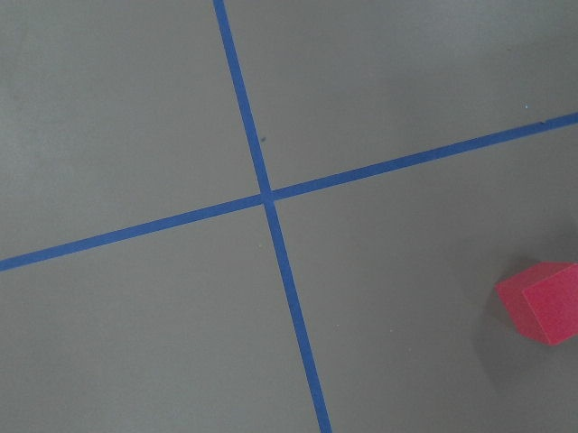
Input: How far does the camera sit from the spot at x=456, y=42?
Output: about 40.0 cm
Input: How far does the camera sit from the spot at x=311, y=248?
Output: about 38.8 cm
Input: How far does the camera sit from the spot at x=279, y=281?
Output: about 38.6 cm
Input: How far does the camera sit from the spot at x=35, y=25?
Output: about 41.4 cm
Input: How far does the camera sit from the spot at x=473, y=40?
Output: about 40.0 cm
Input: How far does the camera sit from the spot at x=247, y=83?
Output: about 40.3 cm
